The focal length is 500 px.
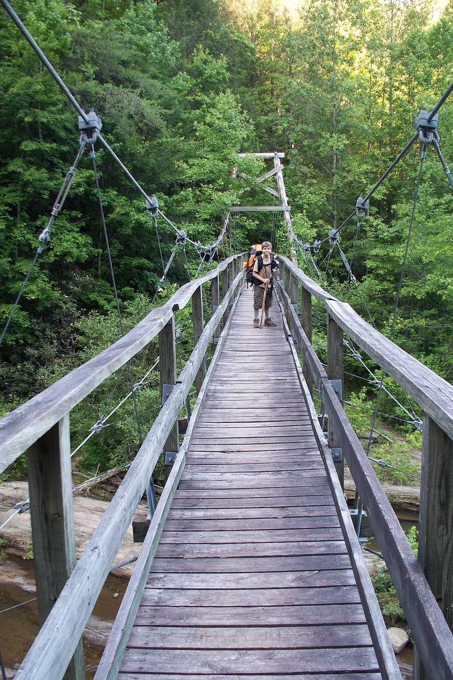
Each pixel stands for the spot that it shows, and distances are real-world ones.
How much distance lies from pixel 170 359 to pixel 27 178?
9.27 m

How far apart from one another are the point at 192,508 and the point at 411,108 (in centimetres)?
1768

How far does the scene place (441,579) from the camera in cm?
116

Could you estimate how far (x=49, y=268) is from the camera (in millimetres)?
11953

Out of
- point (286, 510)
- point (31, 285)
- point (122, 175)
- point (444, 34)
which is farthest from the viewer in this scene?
point (444, 34)

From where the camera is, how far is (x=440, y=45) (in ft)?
55.4

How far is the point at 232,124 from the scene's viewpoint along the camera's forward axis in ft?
41.7

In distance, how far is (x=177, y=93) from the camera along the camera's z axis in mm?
15180

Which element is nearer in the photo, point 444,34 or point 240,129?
point 240,129

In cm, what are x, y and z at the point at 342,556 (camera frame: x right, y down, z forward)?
(48, 90, 207)

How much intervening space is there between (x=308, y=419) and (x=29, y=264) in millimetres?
8339

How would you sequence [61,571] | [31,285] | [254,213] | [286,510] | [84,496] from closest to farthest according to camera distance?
[61,571] < [286,510] < [84,496] < [31,285] < [254,213]

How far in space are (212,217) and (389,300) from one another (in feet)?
20.6

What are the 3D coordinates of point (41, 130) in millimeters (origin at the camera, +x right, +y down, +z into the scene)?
(-4110, -4666, 11102)

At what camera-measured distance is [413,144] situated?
57.2ft

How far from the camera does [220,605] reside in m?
1.82

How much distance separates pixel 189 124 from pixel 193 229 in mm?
5233

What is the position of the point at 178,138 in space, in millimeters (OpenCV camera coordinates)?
(-1271, -5388, 13328)

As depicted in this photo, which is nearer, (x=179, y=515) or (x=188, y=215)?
(x=179, y=515)

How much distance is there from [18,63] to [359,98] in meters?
12.2

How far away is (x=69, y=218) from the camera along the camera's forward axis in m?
12.8

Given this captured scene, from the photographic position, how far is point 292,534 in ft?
7.40

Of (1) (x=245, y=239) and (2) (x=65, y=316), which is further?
(1) (x=245, y=239)
